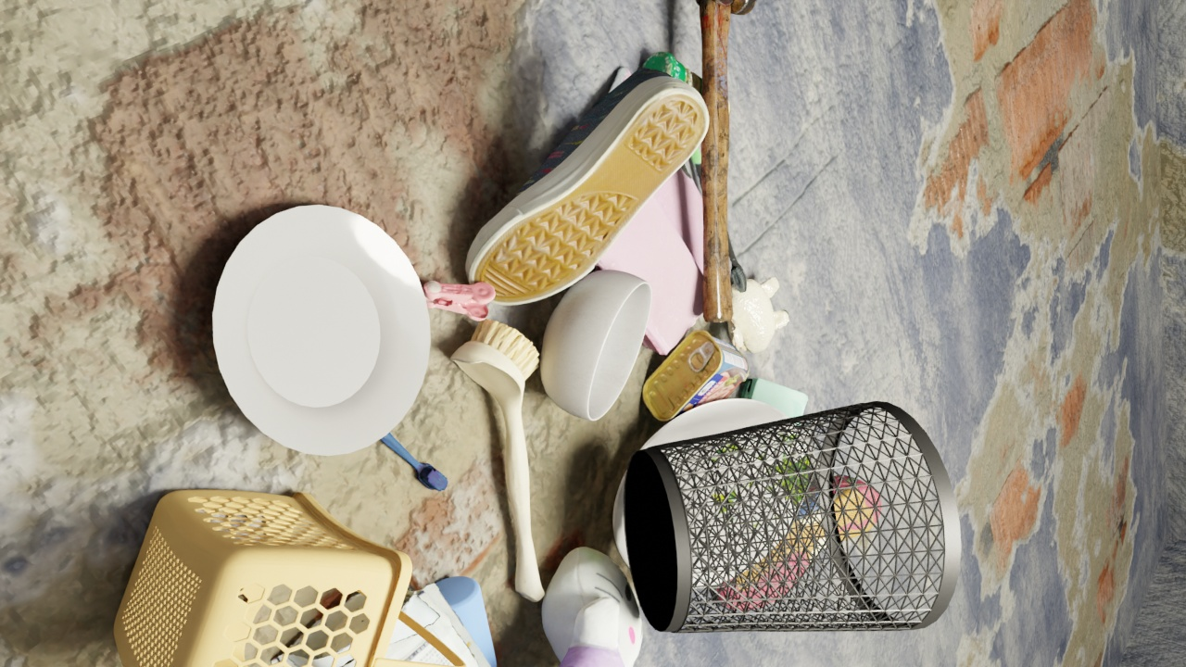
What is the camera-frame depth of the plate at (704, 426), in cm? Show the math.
Edge pixels: (618, 553), (775, 406)
Physical size parallel to the image plane ≈ 22.8 cm
Apparent size = √((775 - 618)² + (553 - 406)²) = 215 px
Focal length ≈ 850 px
Depth = focal length · physical size / apparent size = 850 · 22.8 / 215 = 90.1 cm
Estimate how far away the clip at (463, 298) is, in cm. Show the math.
Edge pixels: (423, 292), (495, 294)
Physical size parallel to the image plane ≈ 5.6 cm
Apparent size = √((495 - 423)² + (294 - 292)²) = 72 px
Depth = focal length · physical size / apparent size = 850 · 5.6 / 72 = 66.1 cm
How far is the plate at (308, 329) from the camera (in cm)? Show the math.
Edge pixels: (320, 204), (320, 455)
Physical size parallel to the image plane ≈ 17.6 cm
Apparent size = 455 - 204 = 251 px
Depth = focal length · physical size / apparent size = 850 · 17.6 / 251 = 59.6 cm
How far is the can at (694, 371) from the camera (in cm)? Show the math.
Edge pixels: (730, 343), (659, 421)
Physical size parallel to the image plane ≈ 10.7 cm
Apparent size = √((730 - 659)² + (421 - 343)²) = 105 px
Depth = focal length · physical size / apparent size = 850 · 10.7 / 105 = 86.6 cm
